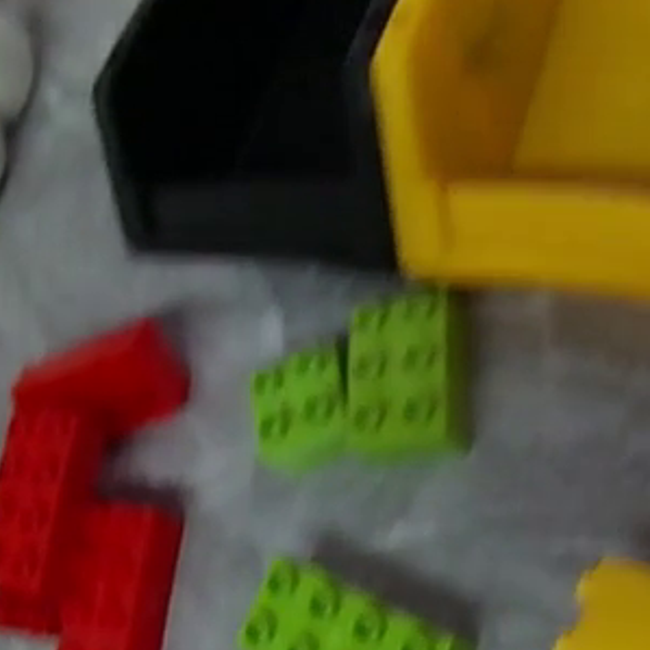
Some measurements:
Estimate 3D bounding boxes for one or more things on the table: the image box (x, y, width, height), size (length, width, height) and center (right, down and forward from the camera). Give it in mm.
1. green toy brick: [250, 346, 96, 126]; [32, 31, 22]; [-5, 28, 292] mm
2. red toy brick: [13, 320, 176, 117]; [61, 29, 36]; [-81, 24, 333] mm

